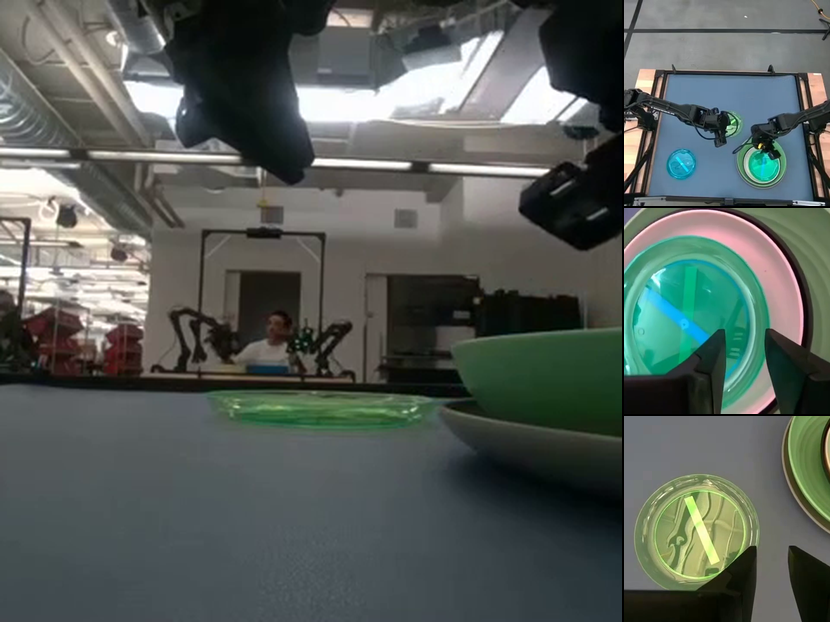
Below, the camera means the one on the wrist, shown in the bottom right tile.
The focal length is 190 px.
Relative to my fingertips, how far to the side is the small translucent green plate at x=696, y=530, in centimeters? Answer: Left 8.7 cm
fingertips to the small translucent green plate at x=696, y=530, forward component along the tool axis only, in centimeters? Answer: 13.0 cm
